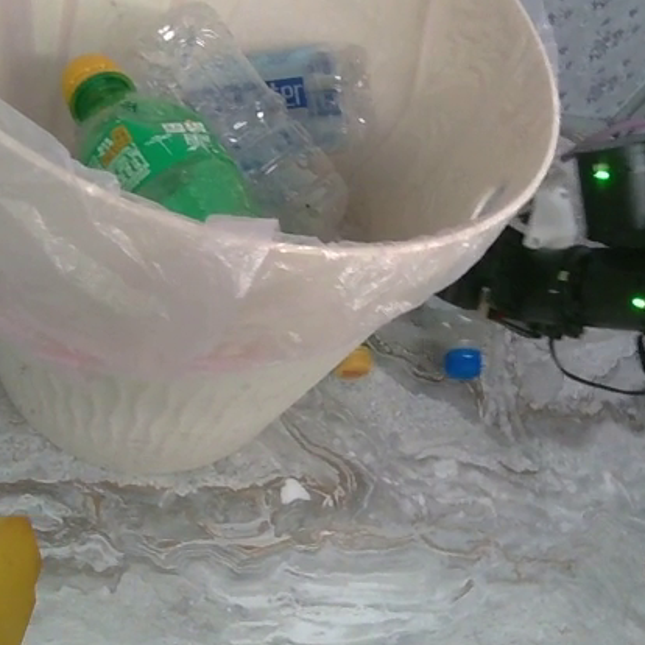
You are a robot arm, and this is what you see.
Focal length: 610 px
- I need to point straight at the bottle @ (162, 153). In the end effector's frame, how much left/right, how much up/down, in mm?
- To line the gripper up with the bottle @ (162, 153) in its own frame, it should move 70 mm left and 27 mm up.
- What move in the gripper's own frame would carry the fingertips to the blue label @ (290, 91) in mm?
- 27 mm left, 41 mm up and 281 mm forward, relative to the hand.
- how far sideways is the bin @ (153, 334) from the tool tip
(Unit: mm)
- Best guess: 52 mm left.
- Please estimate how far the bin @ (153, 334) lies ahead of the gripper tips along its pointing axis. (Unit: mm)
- 83 mm forward.
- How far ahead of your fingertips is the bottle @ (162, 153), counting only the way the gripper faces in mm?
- Looks like 177 mm.
